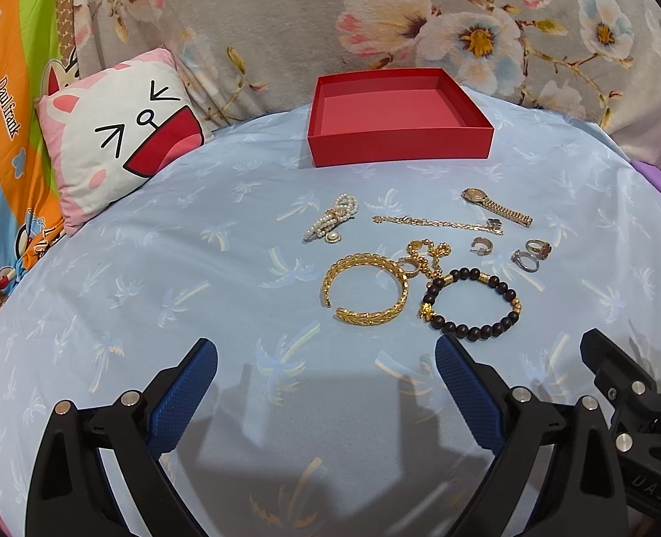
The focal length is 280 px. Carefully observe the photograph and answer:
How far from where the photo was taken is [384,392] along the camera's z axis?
0.443 ft

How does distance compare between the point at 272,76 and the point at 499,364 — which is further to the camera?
the point at 272,76

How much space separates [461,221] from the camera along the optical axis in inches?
9.08

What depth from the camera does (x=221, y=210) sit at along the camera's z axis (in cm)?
30.0

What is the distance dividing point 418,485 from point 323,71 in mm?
610

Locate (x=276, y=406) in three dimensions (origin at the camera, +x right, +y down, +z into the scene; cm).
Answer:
(-2.9, 7.5, 13.6)

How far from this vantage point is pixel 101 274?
0.243 meters

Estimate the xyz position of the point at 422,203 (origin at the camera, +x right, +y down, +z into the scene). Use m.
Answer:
(0.091, -0.064, 0.258)

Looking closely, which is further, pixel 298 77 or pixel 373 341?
pixel 298 77

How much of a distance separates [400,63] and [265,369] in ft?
1.776

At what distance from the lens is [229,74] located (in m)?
0.466

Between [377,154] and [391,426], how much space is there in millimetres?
296

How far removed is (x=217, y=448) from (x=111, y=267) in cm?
25.4

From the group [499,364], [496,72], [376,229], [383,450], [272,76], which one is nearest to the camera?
[383,450]

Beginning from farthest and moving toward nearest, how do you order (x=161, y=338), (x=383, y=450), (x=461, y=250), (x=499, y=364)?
(x=461, y=250), (x=161, y=338), (x=499, y=364), (x=383, y=450)

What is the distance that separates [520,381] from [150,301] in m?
0.277

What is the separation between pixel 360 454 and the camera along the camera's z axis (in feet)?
0.370

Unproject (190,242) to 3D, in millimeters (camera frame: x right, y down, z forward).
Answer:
(-144, -26, 260)

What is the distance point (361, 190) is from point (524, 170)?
0.225m

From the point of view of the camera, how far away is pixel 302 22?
36.5 centimetres

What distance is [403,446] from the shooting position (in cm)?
11.2

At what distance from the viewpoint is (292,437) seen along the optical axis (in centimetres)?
12.3

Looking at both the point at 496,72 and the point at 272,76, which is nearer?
the point at 496,72
